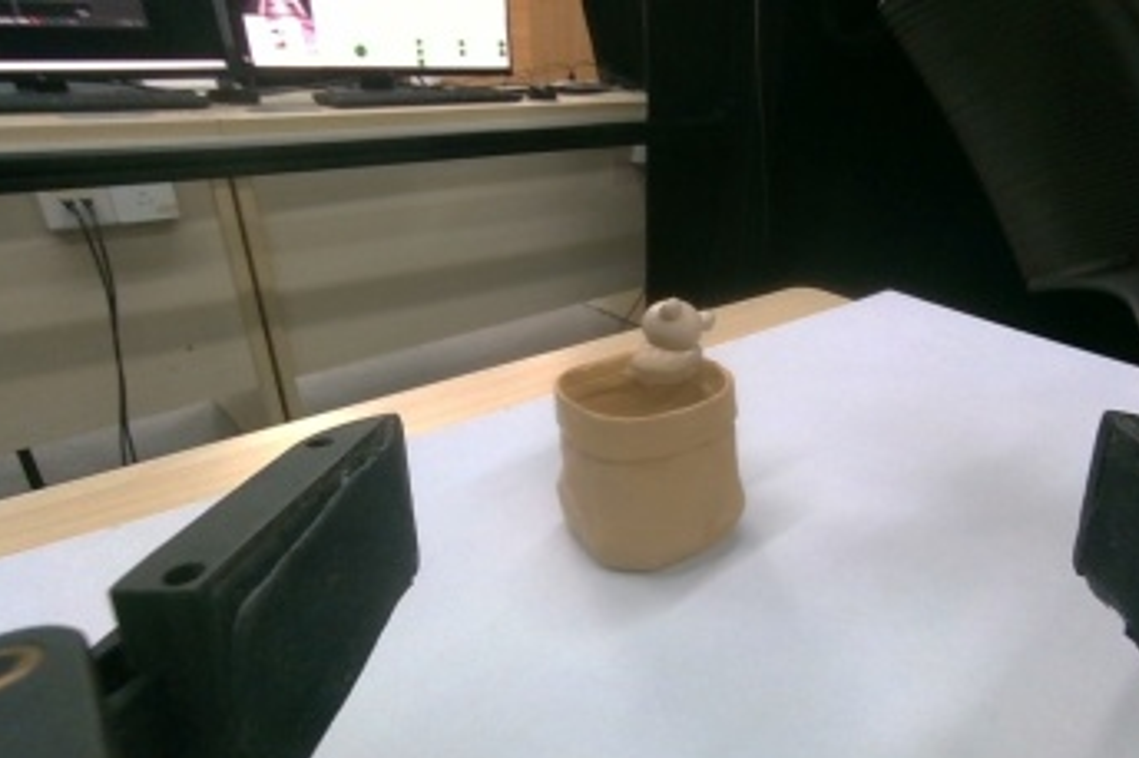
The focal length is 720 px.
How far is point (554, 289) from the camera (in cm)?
175.5
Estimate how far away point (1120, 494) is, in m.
0.09
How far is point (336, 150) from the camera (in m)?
0.99
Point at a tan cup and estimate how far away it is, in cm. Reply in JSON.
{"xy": [650, 481], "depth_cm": 28.8}
